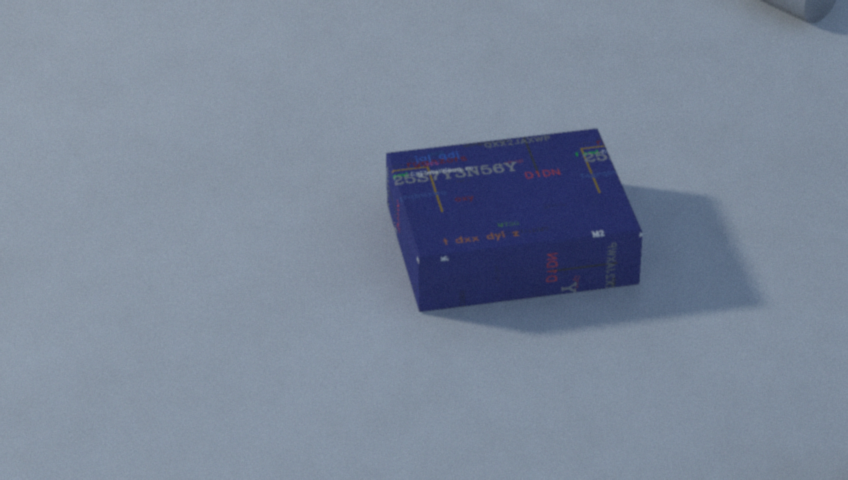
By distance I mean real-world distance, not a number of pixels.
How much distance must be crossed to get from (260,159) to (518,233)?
13.8cm

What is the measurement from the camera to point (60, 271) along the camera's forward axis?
91.9cm

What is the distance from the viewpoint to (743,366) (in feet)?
2.856

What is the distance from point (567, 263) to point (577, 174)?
0.044 meters

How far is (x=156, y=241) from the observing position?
933 mm

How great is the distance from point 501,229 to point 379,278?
54 mm

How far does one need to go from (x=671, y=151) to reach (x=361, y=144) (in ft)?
0.423

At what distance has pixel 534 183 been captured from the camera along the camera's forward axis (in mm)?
917

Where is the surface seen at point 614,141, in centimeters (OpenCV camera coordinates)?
(8.0, -4.1, 98.5)

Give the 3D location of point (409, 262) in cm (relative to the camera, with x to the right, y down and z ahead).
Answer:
(-0.6, 0.9, 90.5)

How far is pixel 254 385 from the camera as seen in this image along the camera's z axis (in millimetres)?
864

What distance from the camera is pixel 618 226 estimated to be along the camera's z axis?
894 millimetres

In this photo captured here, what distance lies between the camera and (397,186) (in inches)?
36.08

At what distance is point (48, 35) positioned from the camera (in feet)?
3.456

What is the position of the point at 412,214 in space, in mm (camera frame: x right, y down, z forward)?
(-4, -10, 901)

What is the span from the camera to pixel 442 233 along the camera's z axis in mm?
892

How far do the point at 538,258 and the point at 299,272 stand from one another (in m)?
0.095

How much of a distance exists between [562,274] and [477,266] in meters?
0.034
